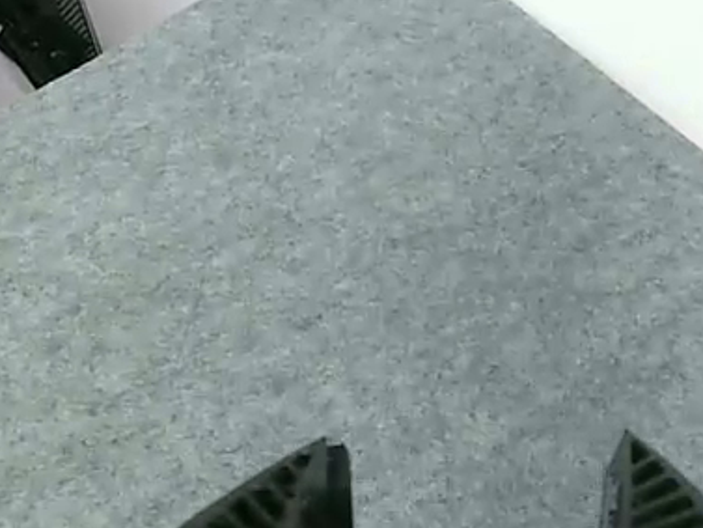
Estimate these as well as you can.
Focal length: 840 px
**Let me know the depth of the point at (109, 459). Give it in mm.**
345 millimetres

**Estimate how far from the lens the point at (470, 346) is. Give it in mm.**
346 millimetres

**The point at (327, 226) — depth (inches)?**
14.9 inches

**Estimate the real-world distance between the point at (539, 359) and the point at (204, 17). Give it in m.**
0.242 metres

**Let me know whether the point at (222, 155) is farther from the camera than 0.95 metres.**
no

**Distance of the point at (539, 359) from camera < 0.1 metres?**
no

